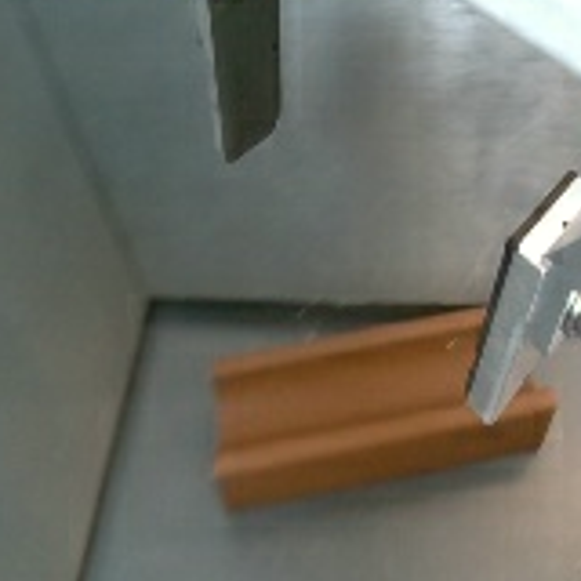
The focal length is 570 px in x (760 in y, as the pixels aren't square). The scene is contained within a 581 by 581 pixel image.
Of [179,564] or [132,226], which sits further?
[132,226]

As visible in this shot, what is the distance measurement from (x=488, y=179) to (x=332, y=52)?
0.305ft

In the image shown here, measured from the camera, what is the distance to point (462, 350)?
0.264 m

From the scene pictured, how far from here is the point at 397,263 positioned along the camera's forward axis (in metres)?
0.296

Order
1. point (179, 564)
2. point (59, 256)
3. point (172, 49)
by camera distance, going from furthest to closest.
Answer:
point (172, 49) > point (59, 256) > point (179, 564)

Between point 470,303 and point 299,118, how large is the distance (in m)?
0.114

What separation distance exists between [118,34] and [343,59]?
11.7 cm

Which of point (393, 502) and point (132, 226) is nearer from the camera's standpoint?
point (393, 502)

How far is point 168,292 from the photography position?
1.026 ft

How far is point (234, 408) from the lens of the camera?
10.26 inches

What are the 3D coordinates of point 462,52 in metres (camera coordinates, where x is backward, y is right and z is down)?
(-0.288, 0.087, -0.089)

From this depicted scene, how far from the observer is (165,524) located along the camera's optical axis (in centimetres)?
25.5

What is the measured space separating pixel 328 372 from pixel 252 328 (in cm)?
6.1

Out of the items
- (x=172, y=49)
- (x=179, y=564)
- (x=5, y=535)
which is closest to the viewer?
(x=5, y=535)

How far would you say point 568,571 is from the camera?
227 mm

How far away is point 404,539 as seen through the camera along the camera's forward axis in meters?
0.241

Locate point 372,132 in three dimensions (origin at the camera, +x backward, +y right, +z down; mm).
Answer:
(-295, 42, -60)

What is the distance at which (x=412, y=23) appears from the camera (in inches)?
11.44

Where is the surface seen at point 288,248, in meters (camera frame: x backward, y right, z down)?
(-0.303, -0.001, -0.016)

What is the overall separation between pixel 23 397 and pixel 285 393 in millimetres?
113

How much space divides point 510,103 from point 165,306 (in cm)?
19.9

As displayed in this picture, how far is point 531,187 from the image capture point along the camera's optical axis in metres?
0.286

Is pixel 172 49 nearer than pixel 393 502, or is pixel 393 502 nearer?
pixel 393 502
